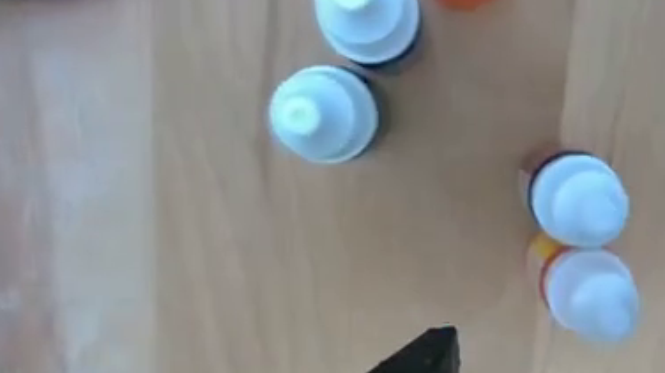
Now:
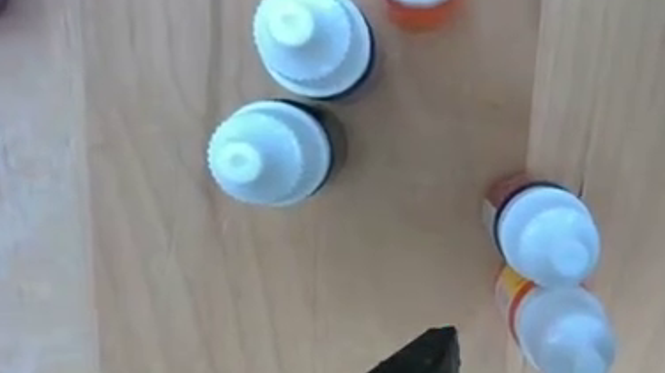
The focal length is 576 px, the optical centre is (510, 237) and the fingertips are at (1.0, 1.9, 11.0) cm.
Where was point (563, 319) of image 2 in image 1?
[592, 278]
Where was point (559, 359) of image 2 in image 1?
[587, 317]
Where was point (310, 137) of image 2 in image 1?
[361, 98]
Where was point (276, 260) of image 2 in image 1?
[321, 221]
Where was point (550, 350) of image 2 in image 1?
[579, 308]
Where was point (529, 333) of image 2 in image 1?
[559, 293]
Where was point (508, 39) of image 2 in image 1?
[546, 18]
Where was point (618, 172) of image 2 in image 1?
[647, 145]
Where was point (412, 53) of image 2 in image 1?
[456, 27]
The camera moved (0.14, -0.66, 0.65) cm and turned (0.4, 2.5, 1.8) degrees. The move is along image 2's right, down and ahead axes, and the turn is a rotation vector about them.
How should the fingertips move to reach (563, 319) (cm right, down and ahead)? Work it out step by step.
Match in image 1: (592, 278)
Lens distortion: small
Corrected for the turn = (592, 278) rotated by (-0.4, -2.5, -1.8) degrees = (568, 280)
Shift in y = 280 - 319 = -39 px
Pixels from centre = 280 - 237 = 43 px
Depth = (focal length * move down - pixels from centre * move ahead) / shift = (576 * (-0.66) - 43 * 0.65) / (-39) = (-380.16 - 27.95) / (-39) = -408.11 / (-39) = 10.5 cm
Right of the camera = (x - centre x) * depth / focal length = (563 - 510) * 10.5 / 576 = 1.0 cm
Down from the camera = (y - centre y) * depth / focal length = (319 - 237) * 10.5 / 576 = 1.5 cm
From the fingertips = (right, down, depth) - fingertips = (1.0, 1.5, 10.5) - (1.0, 1.9, 11.0) = (0.0, -0.4, -0.5) cm
Between the fingers? yes
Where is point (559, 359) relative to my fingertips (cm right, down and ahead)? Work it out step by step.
Match in image 1: (587, 317)
Lens distortion: small
Corrected for the turn = (587, 317) rotated by (-0.4, -2.5, -1.8) degrees = (564, 319)
Shift in y = 319 - 359 = -40 px
Pixels from centre = 319 - 237 = 82 px
Depth = (focal length * move down - pixels from centre * move ahead) / shift = (576 * (-0.66) - 82 * 0.65) / (-40) = (-380.16 - 53.3) / (-40) = -433.46 / (-40) = 10.8 cm
Right of the camera = (x - centre x) * depth / focal length = (559 - 510) * 10.8 / 576 = 0.9 cm
Down from the camera = (y - centre y) * depth / focal length = (359 - 237) * 10.8 / 576 = 2.3 cm
From the fingertips = (right, down, depth) - fingertips = (0.9, 2.3, 10.8) - (1.0, 1.9, 11.0) = (-0.1, 0.4, -0.2) cm
Between the fingers? yes
